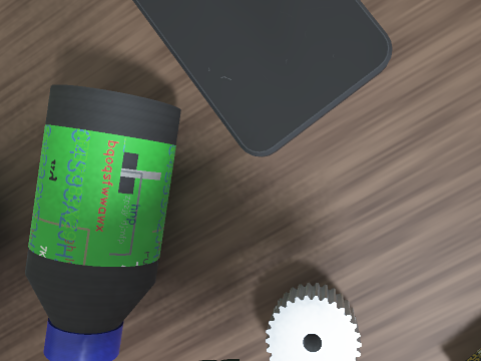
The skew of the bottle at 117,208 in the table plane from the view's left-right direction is 81 degrees.
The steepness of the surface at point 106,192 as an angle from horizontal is 29 degrees.
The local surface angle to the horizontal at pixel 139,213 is 59 degrees.
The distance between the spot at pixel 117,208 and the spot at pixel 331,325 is 9.2 cm.
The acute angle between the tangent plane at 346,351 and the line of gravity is 90 degrees.
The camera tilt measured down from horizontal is 79 degrees.
